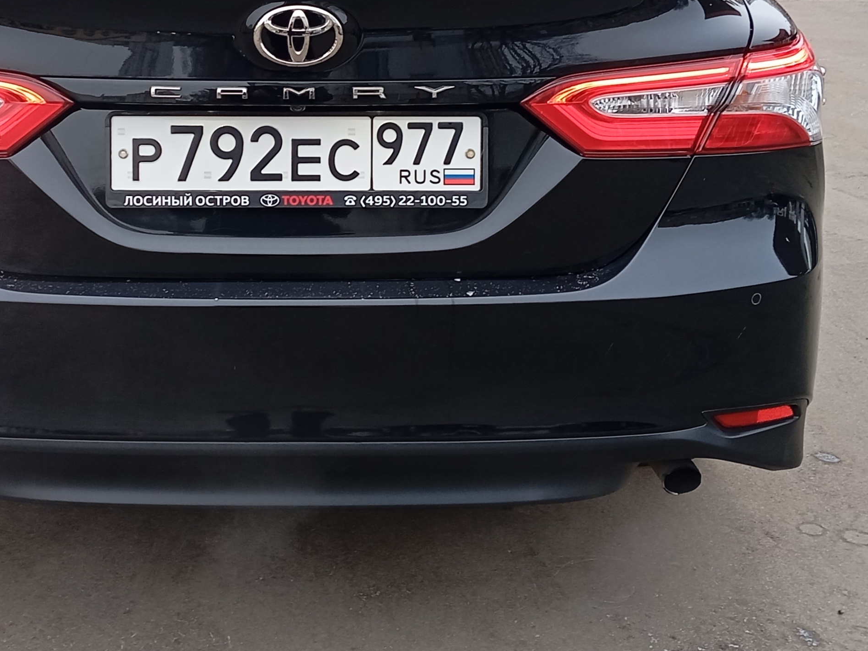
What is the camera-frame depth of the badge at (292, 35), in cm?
205.9
